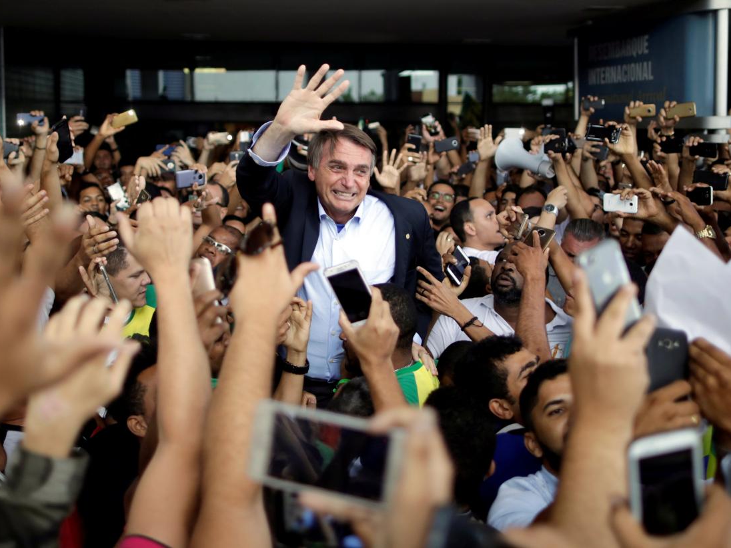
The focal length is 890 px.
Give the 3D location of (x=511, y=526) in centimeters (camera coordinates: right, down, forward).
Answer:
(35, 60, 212)

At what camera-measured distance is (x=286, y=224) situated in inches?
142

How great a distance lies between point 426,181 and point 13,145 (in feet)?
12.0

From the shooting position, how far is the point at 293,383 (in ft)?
9.11

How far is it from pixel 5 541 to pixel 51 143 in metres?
4.17

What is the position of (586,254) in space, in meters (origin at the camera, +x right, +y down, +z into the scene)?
(0.38, -0.03, 1.51)

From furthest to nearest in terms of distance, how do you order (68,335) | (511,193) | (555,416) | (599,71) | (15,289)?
(599,71) > (511,193) > (555,416) > (68,335) > (15,289)

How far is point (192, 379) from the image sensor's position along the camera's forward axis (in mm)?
1700

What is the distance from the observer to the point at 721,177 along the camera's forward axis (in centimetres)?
451

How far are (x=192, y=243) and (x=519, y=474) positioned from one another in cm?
143

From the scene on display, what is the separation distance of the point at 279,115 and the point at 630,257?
10.4 ft

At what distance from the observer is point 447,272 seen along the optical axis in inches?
176

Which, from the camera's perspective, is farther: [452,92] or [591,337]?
[452,92]

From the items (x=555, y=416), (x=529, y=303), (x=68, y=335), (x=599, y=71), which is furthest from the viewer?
(x=599, y=71)

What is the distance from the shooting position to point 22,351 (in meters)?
1.04

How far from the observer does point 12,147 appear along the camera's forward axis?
17.8 ft

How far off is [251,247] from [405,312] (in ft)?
5.08

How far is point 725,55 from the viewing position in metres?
7.53

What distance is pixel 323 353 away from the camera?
3539 mm

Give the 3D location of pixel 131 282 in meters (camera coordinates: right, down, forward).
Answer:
(-1.09, 0.04, 4.13)

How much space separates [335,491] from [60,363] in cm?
47

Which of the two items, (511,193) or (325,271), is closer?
(325,271)

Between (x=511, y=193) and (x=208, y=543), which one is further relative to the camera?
(x=511, y=193)
